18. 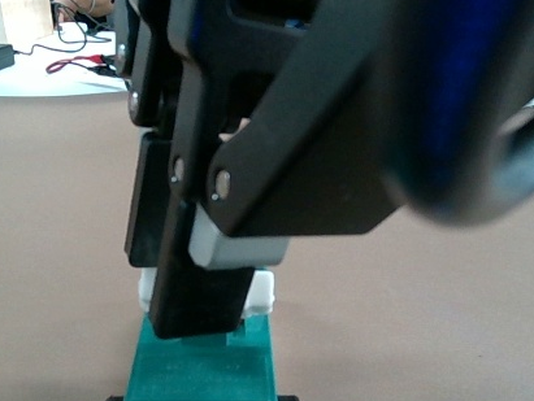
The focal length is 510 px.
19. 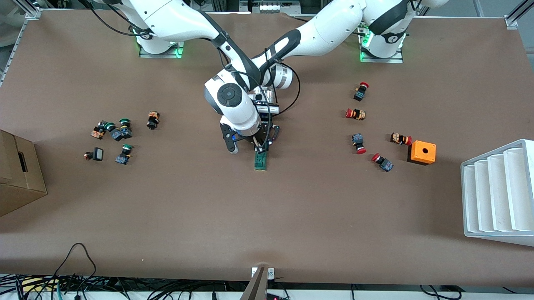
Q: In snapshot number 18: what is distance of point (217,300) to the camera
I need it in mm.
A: 130
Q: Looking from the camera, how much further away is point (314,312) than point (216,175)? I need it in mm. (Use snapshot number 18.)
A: 123
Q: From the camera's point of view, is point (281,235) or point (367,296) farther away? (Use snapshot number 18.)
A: point (367,296)
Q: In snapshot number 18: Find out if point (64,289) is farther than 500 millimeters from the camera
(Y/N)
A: N
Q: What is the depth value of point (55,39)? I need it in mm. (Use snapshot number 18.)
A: 981
